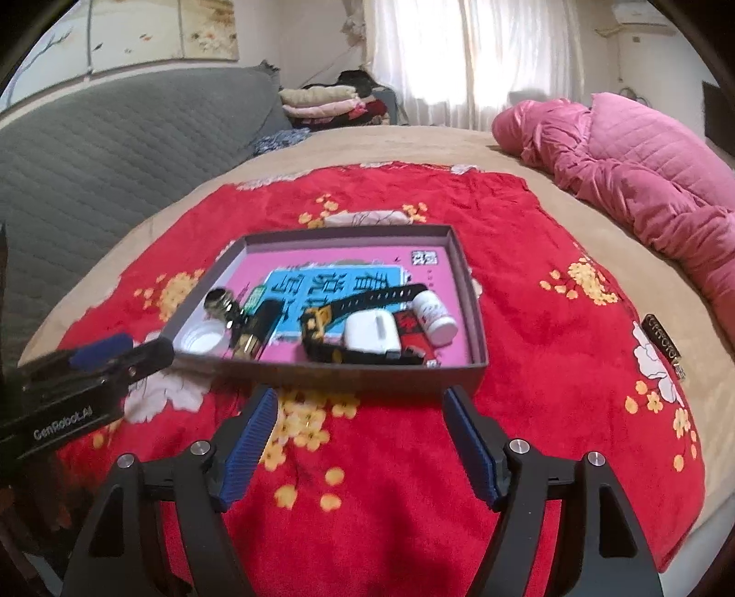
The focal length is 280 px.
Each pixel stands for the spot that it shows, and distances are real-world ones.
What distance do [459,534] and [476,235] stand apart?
0.37 meters

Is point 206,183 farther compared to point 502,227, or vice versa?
point 206,183

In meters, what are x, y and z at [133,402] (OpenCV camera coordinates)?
(-0.229, 0.088, 0.206)

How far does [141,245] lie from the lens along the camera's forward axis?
20.21 inches

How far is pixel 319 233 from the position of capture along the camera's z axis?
376 millimetres

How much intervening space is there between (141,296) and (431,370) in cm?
41.9

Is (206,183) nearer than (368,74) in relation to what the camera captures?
Yes

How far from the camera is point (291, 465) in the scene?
177 mm

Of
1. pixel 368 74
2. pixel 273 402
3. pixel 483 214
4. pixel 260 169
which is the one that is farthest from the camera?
pixel 368 74

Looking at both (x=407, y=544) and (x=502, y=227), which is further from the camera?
(x=502, y=227)

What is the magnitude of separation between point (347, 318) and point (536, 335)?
189mm

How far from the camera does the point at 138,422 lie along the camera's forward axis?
7.53 inches

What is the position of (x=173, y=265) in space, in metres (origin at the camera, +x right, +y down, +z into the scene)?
(-0.316, -0.084, 0.394)

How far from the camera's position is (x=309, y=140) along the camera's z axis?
49.52 inches

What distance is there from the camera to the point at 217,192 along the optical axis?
66.7 cm

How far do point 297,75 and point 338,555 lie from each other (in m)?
2.81

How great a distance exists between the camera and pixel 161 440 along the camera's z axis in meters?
0.18

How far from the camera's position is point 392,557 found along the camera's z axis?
12.1 cm

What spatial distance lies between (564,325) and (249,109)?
162.9 cm

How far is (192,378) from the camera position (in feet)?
0.79

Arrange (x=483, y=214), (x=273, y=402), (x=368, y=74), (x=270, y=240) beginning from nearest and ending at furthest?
(x=273, y=402) → (x=270, y=240) → (x=483, y=214) → (x=368, y=74)

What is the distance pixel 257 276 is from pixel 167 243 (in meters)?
0.30

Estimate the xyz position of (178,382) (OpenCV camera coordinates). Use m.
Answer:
(-0.184, 0.068, 0.236)
